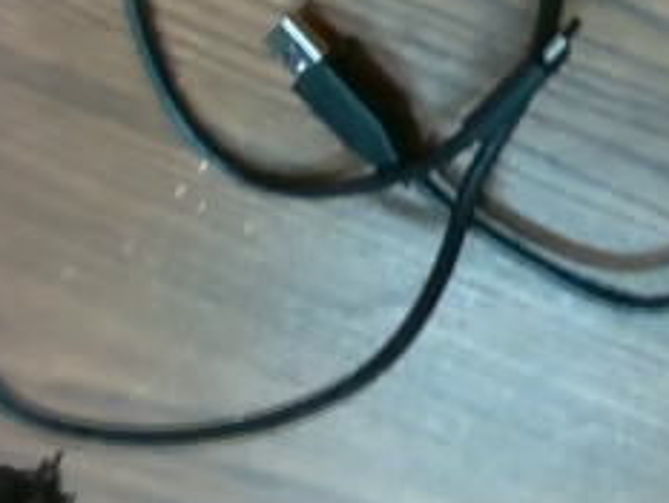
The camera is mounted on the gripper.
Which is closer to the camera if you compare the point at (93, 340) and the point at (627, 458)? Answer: point at (627, 458)
